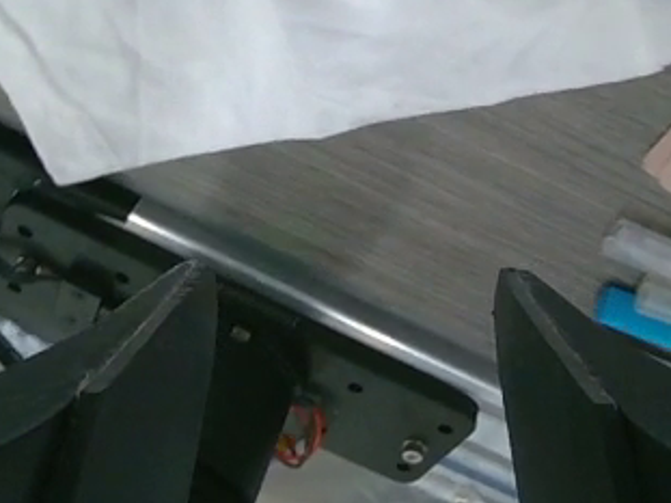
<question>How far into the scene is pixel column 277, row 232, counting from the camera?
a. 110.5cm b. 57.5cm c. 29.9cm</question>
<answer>c</answer>
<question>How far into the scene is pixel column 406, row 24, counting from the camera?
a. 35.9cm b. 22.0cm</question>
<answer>b</answer>
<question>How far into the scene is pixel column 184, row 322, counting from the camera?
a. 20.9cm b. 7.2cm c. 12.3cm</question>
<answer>c</answer>
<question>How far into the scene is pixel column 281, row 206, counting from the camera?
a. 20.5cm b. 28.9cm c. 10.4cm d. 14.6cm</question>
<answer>b</answer>
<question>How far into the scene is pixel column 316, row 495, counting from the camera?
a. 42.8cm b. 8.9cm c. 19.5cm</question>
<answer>a</answer>
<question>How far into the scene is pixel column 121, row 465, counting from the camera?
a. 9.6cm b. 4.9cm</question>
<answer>a</answer>
